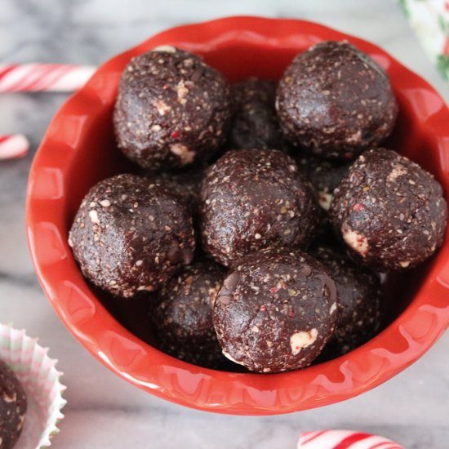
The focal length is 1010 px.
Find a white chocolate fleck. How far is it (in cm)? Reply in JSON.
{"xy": [355, 240], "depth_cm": 26.2}
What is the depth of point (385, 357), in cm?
25.2
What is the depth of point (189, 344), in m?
0.271
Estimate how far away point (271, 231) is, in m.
0.259
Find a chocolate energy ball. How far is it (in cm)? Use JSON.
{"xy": [276, 310], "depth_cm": 24.4}
